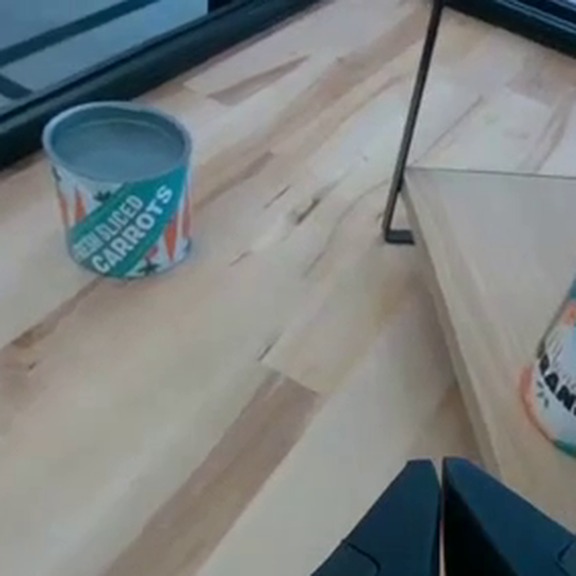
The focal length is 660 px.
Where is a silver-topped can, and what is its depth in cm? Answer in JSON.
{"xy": [119, 145], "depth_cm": 30.9}
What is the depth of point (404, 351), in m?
0.331
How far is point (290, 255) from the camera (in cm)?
36.0
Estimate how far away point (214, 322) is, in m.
0.320
